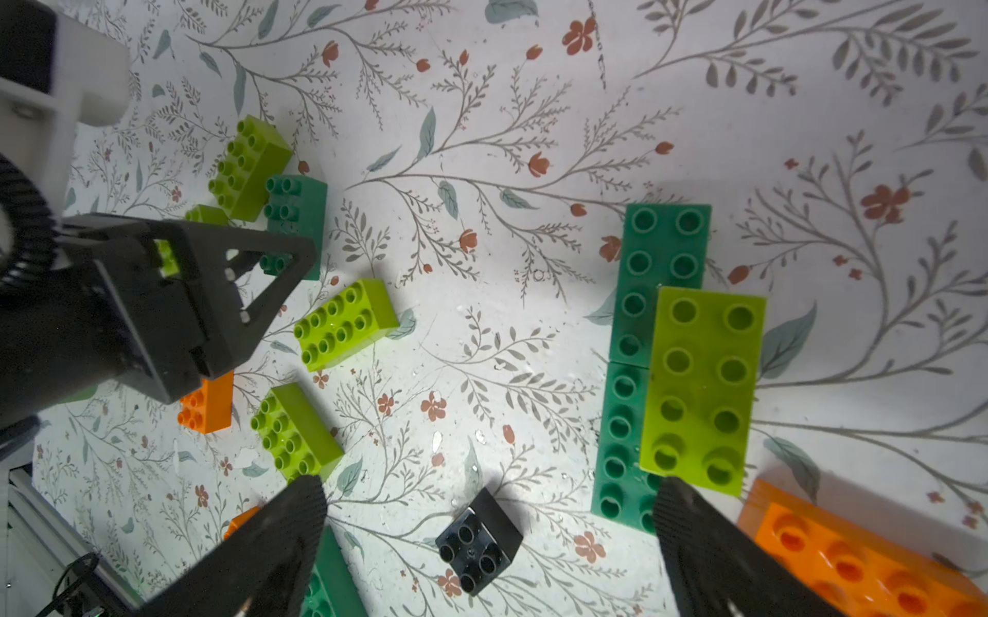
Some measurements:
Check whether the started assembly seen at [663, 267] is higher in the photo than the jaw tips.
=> yes
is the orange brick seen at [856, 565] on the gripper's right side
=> yes
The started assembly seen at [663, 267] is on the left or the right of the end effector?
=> right
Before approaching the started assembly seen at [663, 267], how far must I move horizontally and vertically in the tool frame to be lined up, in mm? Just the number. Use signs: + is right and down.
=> (+67, -38)
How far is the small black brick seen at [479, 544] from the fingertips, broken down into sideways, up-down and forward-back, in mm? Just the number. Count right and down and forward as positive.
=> (-7, +95, +44)
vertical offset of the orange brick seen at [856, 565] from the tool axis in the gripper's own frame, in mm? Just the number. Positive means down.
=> +39
